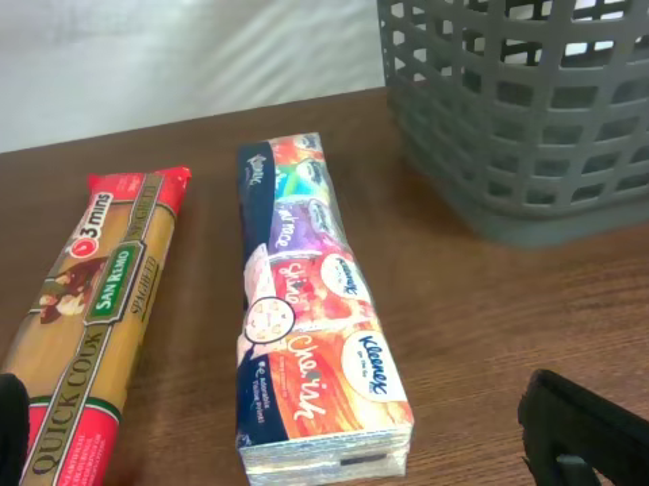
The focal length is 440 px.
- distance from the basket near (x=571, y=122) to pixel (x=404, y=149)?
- approx 0.202 m
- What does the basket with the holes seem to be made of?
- Plastic.
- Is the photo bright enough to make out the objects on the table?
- Yes, it's well lit.
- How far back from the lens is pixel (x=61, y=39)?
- It's 0.475 m away.
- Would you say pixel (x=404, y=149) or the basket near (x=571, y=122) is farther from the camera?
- Probably pixel (x=404, y=149).
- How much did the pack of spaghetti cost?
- Can't tell from the photo.
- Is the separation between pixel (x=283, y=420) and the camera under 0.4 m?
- yes
